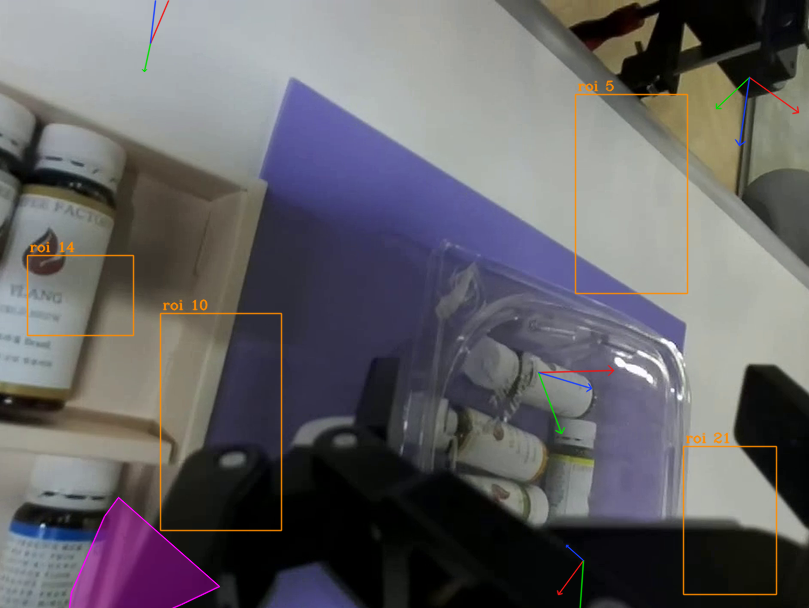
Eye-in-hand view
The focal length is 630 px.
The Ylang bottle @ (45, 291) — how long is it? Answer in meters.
0.077 meters.
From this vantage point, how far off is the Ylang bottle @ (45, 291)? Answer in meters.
0.167 meters.
